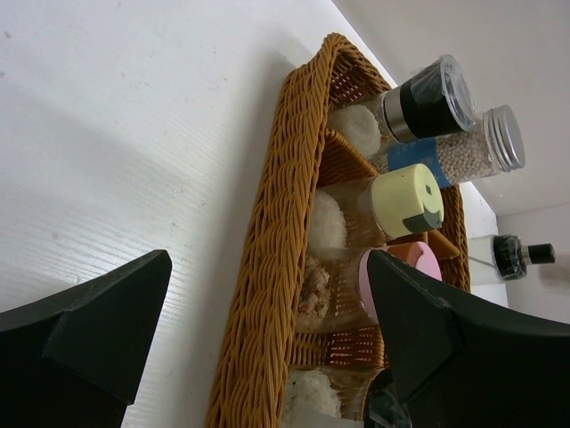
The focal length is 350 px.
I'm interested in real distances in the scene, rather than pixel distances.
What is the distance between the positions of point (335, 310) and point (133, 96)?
19.2cm

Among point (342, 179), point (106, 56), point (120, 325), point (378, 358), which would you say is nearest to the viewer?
point (120, 325)

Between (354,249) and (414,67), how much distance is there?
46.9 cm

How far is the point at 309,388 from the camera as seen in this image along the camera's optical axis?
20.9 cm

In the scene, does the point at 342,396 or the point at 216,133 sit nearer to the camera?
the point at 342,396

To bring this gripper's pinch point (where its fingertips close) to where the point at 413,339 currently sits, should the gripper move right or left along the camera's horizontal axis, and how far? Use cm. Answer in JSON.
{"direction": "right", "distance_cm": 4.3}

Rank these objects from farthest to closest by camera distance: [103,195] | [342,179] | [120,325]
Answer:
[342,179]
[103,195]
[120,325]

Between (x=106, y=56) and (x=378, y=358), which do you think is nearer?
(x=106, y=56)

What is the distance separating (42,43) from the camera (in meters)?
0.194

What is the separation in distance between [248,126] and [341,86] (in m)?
0.132

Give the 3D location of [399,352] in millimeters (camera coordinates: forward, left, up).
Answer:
(111, -39, -43)

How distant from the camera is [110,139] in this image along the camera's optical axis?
20.9 centimetres

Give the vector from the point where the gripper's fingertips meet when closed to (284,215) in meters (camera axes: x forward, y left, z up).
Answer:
(0.086, -0.009, 0.019)

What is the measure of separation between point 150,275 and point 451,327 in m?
0.100

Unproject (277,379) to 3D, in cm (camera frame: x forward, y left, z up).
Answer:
(17.9, 0.1, -8.3)

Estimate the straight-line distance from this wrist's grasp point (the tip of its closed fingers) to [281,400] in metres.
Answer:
0.085

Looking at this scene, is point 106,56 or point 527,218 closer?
point 106,56

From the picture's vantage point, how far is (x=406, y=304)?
10.4cm

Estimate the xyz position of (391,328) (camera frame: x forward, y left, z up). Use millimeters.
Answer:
(119, -39, -38)

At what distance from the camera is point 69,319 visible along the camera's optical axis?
0.260 ft

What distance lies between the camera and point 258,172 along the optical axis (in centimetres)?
29.3

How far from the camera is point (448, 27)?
501 millimetres

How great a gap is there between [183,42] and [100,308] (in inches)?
9.40

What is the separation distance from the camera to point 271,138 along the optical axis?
307 millimetres

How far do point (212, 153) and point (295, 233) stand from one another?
95 millimetres

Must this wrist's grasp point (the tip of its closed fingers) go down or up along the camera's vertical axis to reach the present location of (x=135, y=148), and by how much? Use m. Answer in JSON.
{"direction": "up", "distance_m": 0.061}

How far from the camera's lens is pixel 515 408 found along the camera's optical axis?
0.061 m
